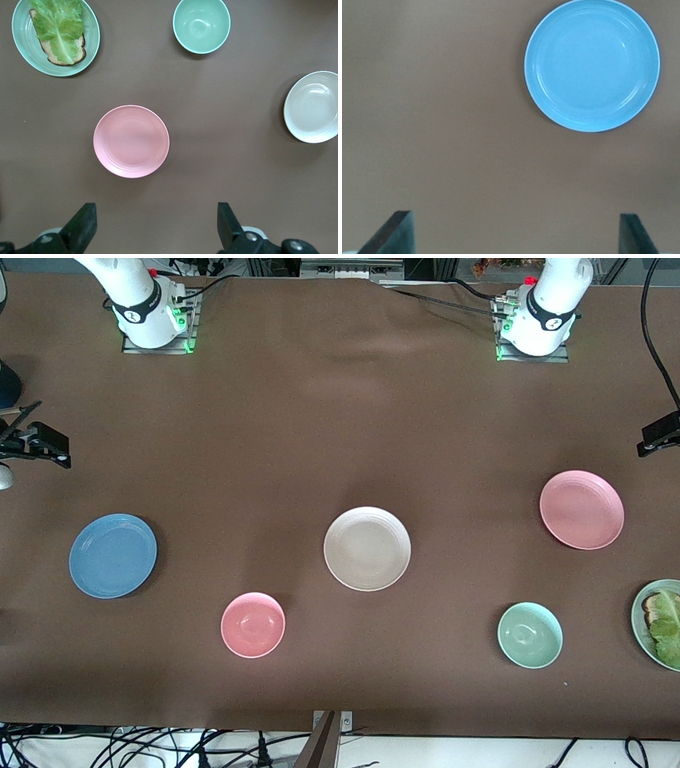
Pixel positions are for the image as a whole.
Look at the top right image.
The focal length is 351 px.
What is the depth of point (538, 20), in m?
0.529
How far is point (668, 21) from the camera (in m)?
0.524
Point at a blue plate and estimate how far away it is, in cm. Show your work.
Pixel: (591, 64)
Edges: (523, 64), (660, 64)
Apparent size = 660 - 523 = 137 px
True size ≈ 20.2 cm
Distance = focal length × true size / apparent size = 351 × 20.2 / 137 = 51.8 cm
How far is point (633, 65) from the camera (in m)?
0.530
